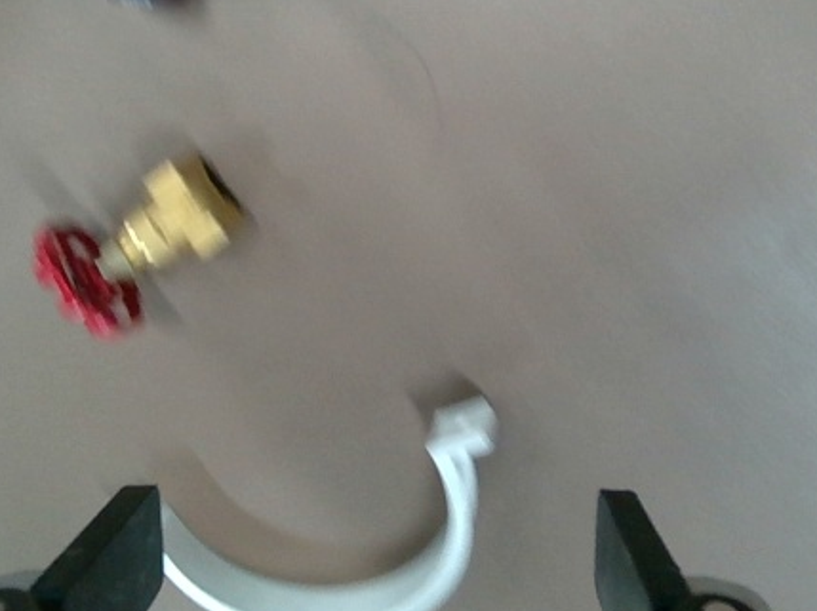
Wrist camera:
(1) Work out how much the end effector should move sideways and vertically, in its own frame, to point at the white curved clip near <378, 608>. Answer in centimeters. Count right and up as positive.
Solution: (-1.3, -12.8)
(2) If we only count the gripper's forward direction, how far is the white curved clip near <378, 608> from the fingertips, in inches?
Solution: 7.1
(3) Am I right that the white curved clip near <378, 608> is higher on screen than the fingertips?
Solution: no
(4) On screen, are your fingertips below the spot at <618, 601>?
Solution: no
